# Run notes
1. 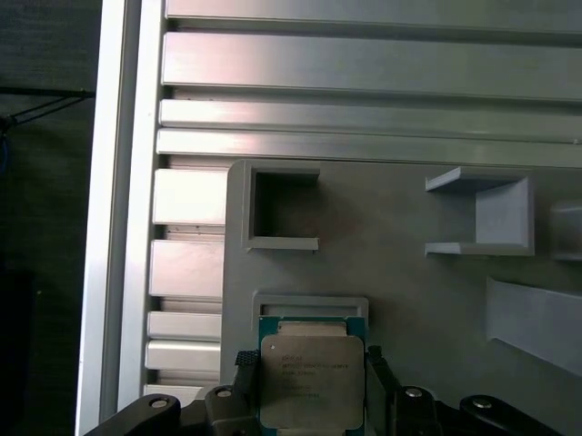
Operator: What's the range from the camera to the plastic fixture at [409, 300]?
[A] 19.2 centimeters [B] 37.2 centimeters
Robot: [A]
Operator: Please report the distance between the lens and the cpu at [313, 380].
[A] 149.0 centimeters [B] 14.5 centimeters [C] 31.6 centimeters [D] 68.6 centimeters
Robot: [B]
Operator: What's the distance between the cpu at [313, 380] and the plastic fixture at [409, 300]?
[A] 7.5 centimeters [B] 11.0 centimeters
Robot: [A]
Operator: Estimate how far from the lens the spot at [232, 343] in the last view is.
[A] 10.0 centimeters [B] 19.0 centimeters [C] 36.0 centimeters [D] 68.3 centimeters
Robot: [B]
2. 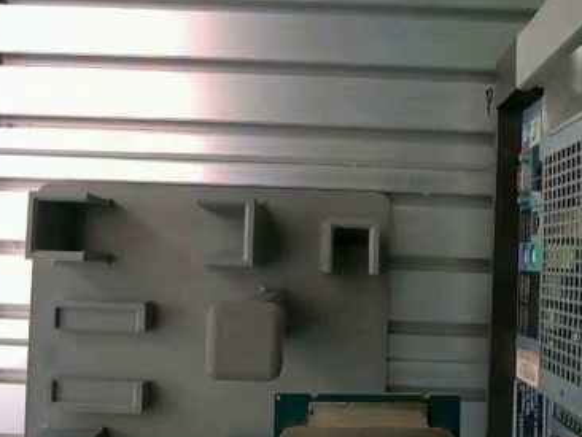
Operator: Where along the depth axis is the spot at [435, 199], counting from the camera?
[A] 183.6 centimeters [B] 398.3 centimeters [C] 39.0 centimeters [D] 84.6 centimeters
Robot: [C]
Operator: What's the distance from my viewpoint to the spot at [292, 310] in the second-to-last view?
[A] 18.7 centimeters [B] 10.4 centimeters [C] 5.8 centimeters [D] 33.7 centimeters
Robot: [A]
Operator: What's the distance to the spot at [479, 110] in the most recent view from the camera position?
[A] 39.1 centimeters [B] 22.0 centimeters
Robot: [A]
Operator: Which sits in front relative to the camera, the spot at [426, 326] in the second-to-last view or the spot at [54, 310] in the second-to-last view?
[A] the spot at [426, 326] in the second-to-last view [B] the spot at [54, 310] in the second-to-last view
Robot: [A]
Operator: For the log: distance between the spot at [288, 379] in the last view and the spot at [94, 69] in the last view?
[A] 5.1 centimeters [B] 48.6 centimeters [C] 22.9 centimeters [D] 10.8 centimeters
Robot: [C]
